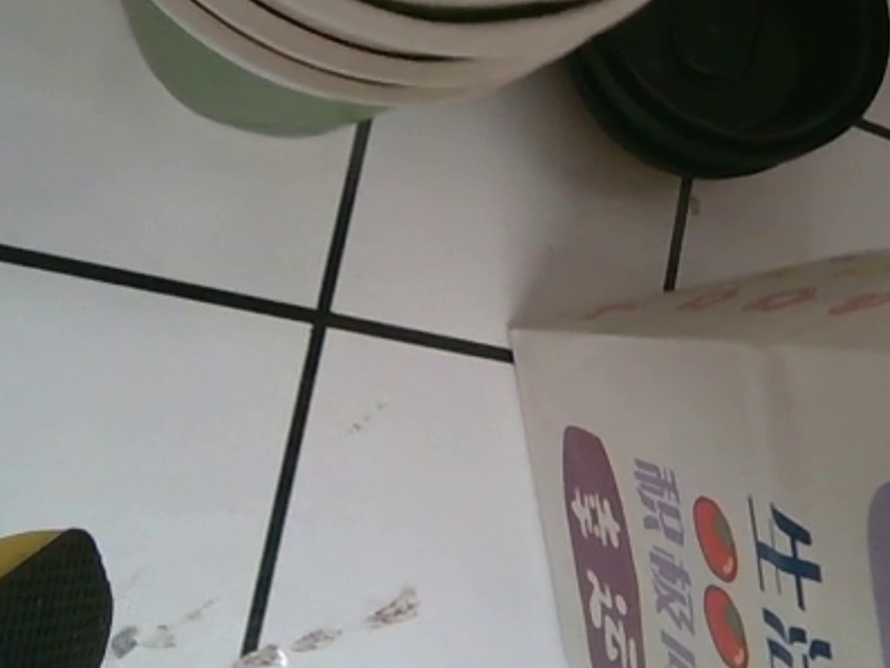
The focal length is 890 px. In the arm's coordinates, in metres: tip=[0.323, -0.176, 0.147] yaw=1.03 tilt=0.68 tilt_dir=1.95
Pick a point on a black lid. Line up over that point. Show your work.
Black lid: at (756, 59)
Where the gripper would land: (284, 424)
Offset right in the image ≈ 0.125 m
Offset up in the image ≈ 0.099 m
Image right, in the arm's axes = (cos(yaw), sin(yaw)) = (cos(1.03), sin(1.03)) = (0.515, 0.857)
Image up, in the arm's axes = (-sin(yaw), cos(yaw)) = (-0.857, 0.515)
Move = offset right * image right + offset up * image up = 0.125 * (0.515, 0.857) + 0.099 * (-0.857, 0.515) = (-0.020, 0.158) m
New position = tip + move = (0.323, -0.176) + (-0.020, 0.158) = (0.303, -0.018) m
Length of the move = sqrt((-0.020)^2 + 0.158^2) = 0.159 m
Lined up before moving (within 0.02 m)? 0.159 >= 0.02, so no
